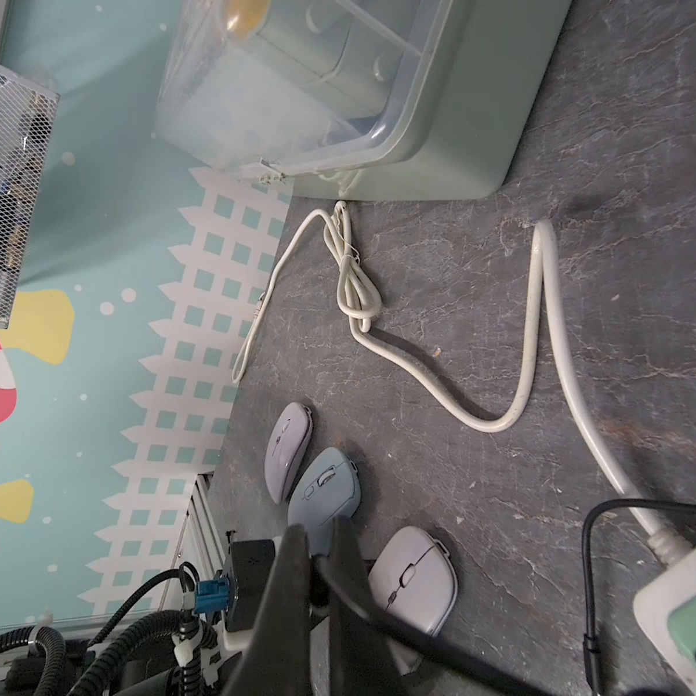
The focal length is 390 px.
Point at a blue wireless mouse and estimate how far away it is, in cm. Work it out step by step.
Pixel: (328, 491)
Endpoints: (297, 484), (347, 516)
Apparent size = √((347 − 297)² + (516 − 484)²) = 59 px
True size ≈ 5.5 cm
Distance = focal length × true size / apparent size = 390 × 5.5 / 59 = 36.4 cm
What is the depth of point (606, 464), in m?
0.186
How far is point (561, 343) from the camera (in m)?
0.198
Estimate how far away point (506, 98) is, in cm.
25.7
